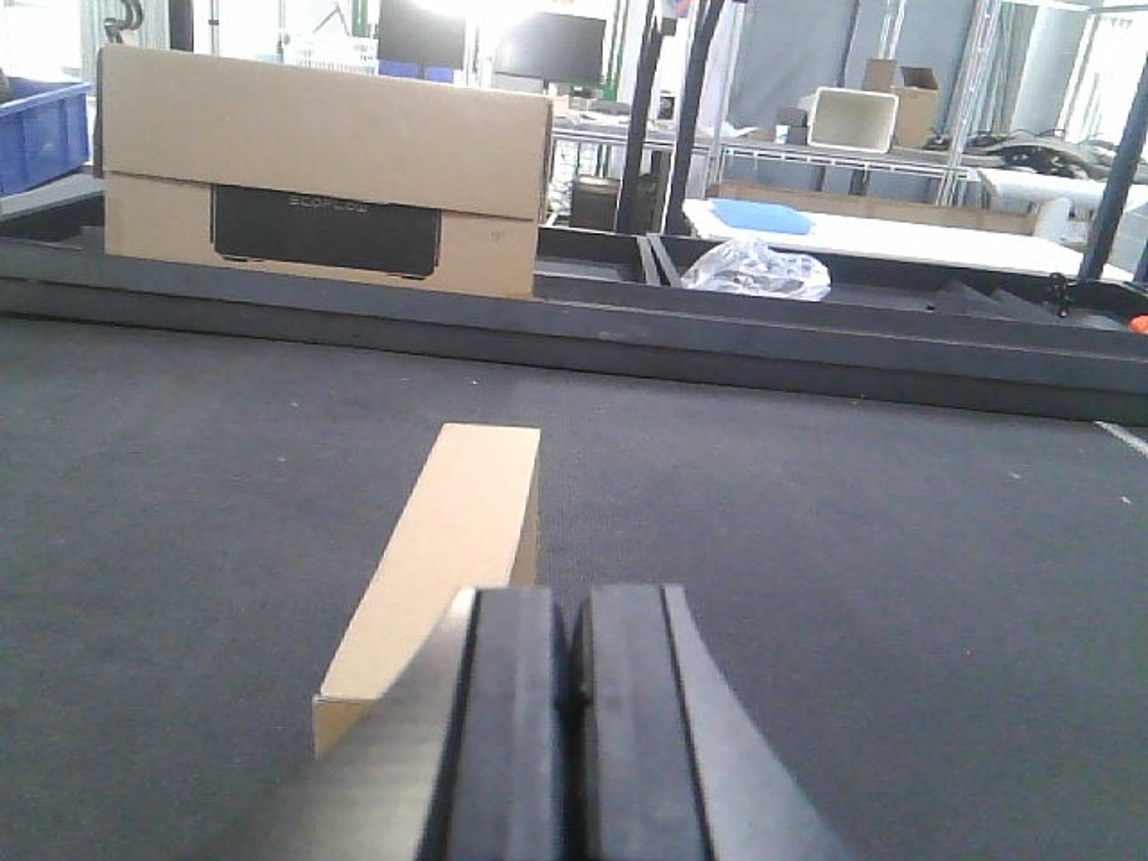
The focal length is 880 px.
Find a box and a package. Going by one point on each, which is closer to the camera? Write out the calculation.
Box: at (264, 165), depth ~ 94.7 cm
Package: at (747, 268), depth ~ 172.3 cm
Depths: 94.7 < 172.3
Closer to the camera: box
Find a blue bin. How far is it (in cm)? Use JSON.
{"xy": [45, 144], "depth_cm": 171.0}
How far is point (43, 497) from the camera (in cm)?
64.9
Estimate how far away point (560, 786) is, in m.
0.082
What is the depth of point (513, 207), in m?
0.973
